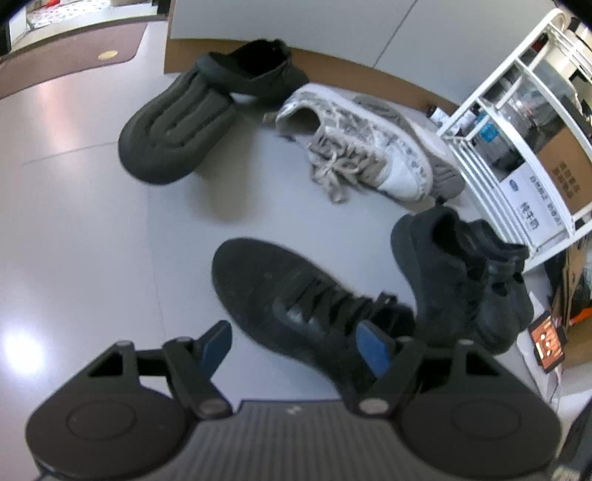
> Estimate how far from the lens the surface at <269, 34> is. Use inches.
16.6 inches or so.
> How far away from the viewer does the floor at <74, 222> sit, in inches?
I'd say 10.7 inches.
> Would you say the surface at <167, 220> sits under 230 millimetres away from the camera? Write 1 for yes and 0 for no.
0
